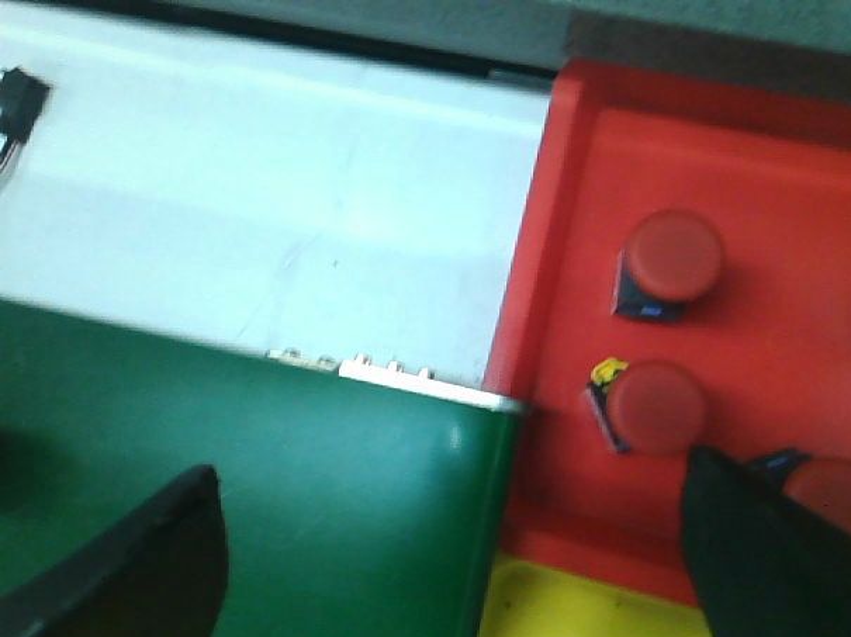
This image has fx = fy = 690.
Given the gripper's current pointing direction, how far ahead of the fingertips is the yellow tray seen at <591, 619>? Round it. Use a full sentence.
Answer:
Only counting the approach direction, the yellow tray seen at <591, 619> is forward of the fingertip plane by 0.16 m.
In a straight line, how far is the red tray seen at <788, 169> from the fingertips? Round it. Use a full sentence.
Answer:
Measured from the fingertips, the red tray seen at <788, 169> is 0.31 m away.
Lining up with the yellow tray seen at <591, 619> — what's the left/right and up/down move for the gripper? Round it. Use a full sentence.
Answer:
The alignment correction needed for the yellow tray seen at <591, 619> in the tool frame is 0.06 m to the right and 0.17 m down.
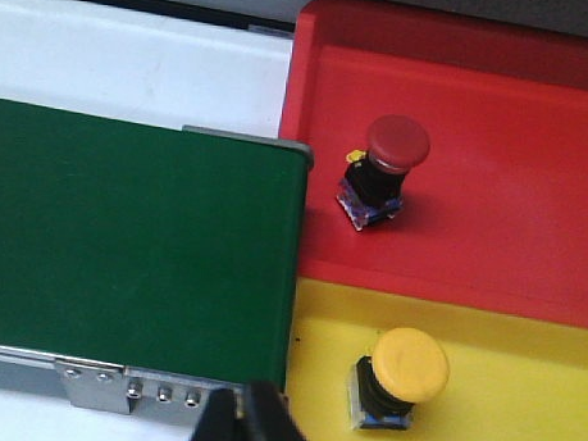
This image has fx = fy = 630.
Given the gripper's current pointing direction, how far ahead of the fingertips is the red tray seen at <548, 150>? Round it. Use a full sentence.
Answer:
Only counting the approach direction, the red tray seen at <548, 150> is forward of the fingertip plane by 0.38 m.
